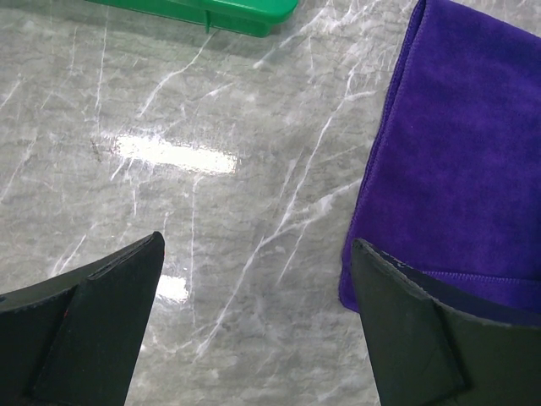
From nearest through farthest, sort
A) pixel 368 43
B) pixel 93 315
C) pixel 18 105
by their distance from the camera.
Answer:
pixel 93 315, pixel 18 105, pixel 368 43

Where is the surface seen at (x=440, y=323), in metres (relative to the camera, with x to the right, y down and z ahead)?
(0.037, 0.026, 0.071)

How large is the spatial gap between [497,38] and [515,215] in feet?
0.53

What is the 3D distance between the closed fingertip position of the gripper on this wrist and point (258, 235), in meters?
0.13

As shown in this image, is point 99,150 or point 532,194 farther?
point 532,194

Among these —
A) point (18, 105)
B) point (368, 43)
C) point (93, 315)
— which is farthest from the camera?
point (368, 43)

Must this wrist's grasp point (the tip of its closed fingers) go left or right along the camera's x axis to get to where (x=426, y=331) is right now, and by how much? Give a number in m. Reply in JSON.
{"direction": "right", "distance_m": 0.043}

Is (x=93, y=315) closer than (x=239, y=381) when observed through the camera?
Yes

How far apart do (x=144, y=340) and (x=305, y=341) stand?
5.32 inches

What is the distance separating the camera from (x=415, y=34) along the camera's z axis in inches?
11.54

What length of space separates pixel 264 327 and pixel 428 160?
0.20 meters

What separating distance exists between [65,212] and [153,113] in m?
0.11

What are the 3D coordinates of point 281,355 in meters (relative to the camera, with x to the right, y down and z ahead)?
(0.011, 0.130, 0.284)

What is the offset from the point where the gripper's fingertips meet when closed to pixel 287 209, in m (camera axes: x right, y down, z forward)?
(0.022, -0.014, 0.135)

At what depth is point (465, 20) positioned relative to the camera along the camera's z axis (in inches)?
11.59

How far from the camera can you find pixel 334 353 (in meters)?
0.29

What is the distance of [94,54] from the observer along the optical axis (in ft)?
0.86

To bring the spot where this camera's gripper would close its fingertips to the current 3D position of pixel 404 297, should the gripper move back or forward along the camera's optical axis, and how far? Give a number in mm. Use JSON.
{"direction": "back", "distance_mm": 59}

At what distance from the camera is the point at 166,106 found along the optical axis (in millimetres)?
271

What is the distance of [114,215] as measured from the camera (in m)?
0.27

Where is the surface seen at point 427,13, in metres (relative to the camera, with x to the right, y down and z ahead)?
(0.140, -0.169, 0.289)

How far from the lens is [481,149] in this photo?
0.30m

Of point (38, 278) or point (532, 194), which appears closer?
point (38, 278)

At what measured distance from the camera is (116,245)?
10.51 inches

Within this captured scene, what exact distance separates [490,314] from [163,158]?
0.25 metres

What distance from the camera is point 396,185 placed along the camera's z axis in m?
0.29

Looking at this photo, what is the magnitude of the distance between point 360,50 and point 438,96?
81mm
